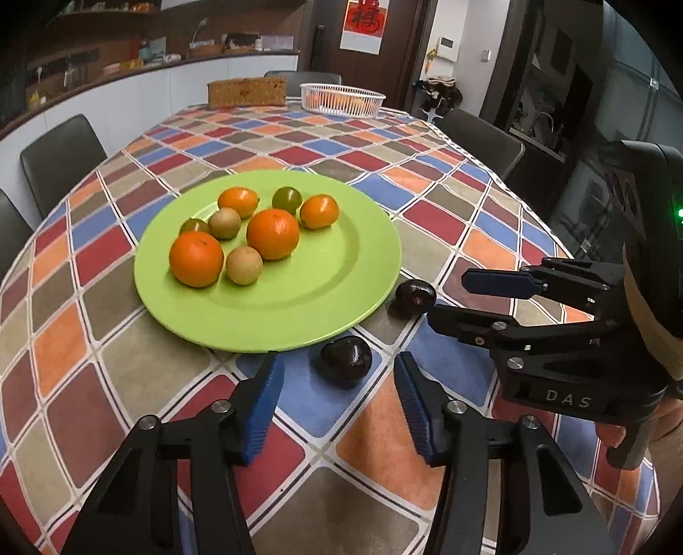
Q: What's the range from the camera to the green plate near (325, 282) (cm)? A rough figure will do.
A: 18 centimetres
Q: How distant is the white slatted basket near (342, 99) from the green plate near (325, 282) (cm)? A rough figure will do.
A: 65 centimetres
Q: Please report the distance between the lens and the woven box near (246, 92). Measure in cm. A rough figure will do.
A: 59 centimetres
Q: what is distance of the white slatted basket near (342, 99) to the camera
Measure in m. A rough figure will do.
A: 0.58 metres
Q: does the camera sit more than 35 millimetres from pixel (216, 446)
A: yes
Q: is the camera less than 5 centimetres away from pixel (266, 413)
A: no
